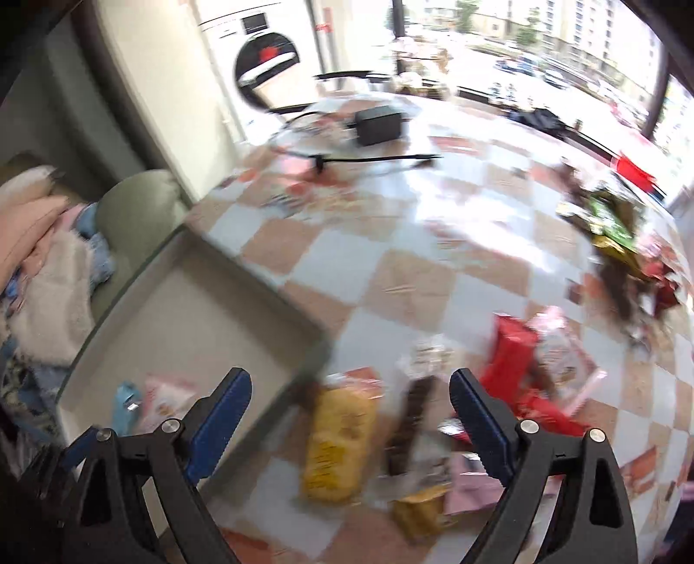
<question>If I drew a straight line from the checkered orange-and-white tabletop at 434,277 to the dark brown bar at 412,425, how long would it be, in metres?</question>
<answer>~0.120 metres</answer>
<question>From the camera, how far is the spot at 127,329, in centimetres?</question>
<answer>~22.0 centimetres</answer>
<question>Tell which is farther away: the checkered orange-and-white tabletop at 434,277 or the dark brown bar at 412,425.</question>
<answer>the checkered orange-and-white tabletop</answer>
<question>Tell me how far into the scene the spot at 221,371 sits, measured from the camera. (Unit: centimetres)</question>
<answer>~19.1 centimetres</answer>
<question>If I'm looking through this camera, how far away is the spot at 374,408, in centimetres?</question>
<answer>~15.7 centimetres</answer>
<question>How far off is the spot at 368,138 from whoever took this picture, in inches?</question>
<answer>~12.3 inches</answer>
